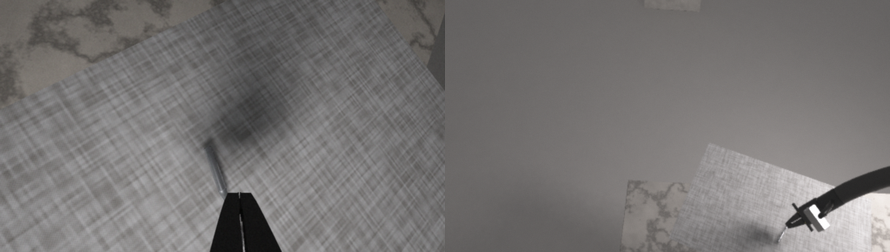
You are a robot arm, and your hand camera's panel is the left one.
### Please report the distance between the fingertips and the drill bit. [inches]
Around 1.4 inches

